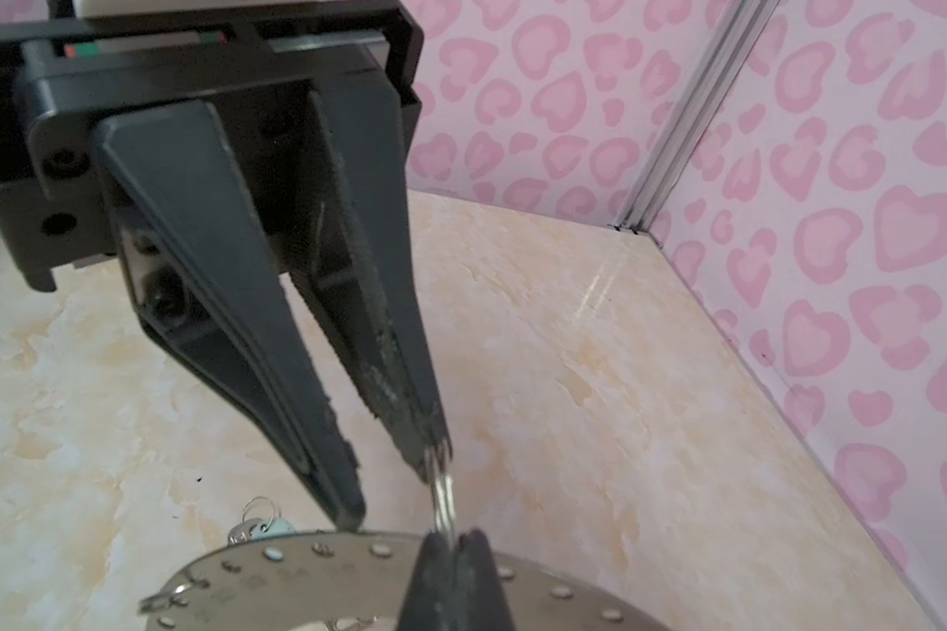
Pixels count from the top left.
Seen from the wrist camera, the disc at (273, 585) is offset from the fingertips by 3.7 cm left.
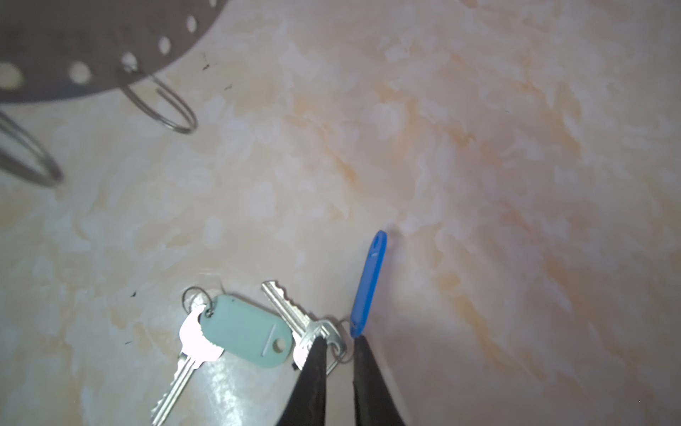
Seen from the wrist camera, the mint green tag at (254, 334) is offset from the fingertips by 4.3 cm left.
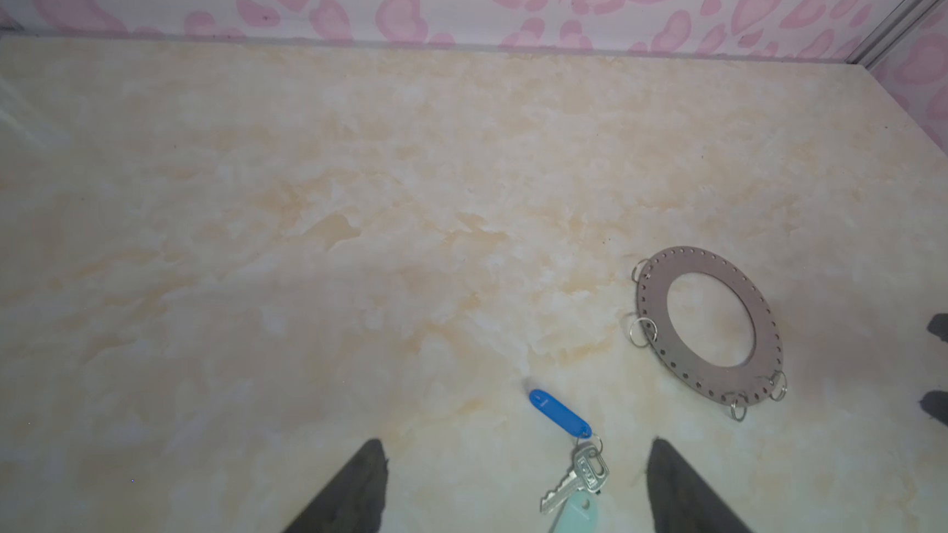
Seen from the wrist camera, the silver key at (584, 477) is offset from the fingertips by 4.7 cm right.
